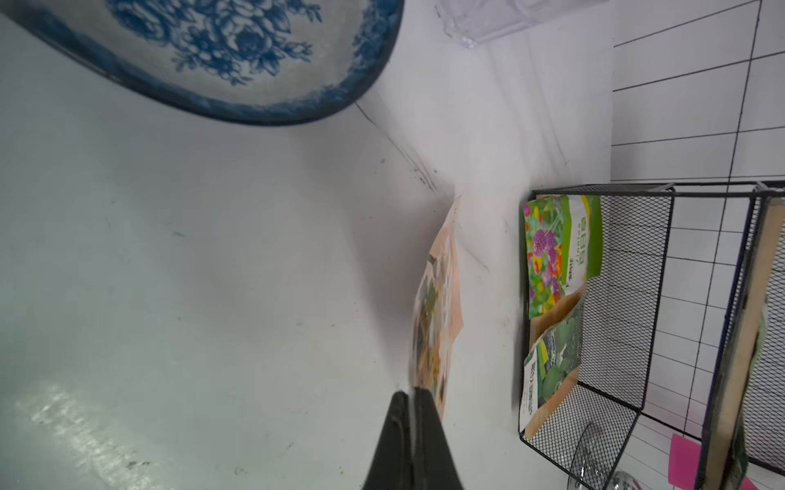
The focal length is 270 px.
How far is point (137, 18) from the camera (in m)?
0.091
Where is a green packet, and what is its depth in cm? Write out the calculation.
Position in the image: (562, 220)
Edge pixels: (560, 195), (567, 295)
Apparent size = √((567 − 560)² + (295 − 195)²) = 100 px
Physical size ≈ 11.6 cm
Depth = focal length × physical size / apparent size = 270 × 11.6 / 100 = 31.3 cm
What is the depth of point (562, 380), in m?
0.390
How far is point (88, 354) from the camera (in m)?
0.099
